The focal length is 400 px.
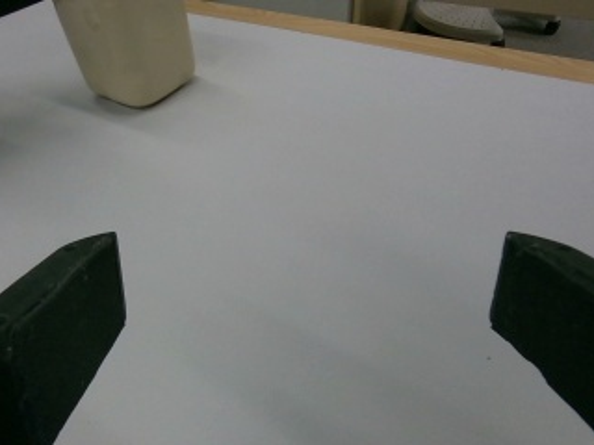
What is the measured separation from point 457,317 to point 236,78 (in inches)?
11.07

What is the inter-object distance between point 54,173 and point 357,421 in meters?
0.26

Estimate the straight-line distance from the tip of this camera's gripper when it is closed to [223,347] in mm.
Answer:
95

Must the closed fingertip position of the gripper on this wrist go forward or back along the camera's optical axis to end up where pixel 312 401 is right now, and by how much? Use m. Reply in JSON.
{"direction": "forward", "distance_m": 0.056}

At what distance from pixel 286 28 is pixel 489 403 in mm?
457

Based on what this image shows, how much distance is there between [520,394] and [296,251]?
121 mm

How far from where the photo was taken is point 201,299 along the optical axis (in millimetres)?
204

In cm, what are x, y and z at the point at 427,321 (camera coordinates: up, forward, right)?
(-4.7, 19.5, 6.1)

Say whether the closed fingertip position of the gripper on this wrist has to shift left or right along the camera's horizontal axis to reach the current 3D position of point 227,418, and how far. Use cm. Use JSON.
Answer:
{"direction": "left", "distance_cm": 3.0}

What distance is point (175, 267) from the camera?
0.22 metres

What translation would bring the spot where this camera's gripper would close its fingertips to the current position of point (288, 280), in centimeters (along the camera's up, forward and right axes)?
(-2.2, 9.9, -0.6)

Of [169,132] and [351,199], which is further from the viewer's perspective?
[169,132]

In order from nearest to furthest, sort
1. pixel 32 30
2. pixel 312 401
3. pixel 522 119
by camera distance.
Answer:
pixel 312 401 → pixel 522 119 → pixel 32 30

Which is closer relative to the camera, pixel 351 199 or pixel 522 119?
pixel 351 199

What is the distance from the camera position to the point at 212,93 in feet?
1.16

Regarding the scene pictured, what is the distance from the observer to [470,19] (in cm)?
168.4

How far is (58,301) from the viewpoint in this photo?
6.7 cm

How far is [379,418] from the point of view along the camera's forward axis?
16.4 centimetres

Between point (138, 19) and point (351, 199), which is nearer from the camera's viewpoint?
point (351, 199)

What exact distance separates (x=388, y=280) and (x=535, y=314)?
130 millimetres

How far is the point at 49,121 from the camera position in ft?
1.07

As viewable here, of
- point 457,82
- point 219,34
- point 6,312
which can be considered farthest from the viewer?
point 219,34

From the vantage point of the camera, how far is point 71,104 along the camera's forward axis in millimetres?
345

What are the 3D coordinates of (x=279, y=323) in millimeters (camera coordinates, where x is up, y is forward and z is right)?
(-49, 194, -9)

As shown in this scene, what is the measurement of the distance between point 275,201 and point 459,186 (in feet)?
0.38

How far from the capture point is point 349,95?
1.123 feet

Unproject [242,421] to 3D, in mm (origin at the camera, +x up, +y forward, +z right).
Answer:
(-82, 163, -23)
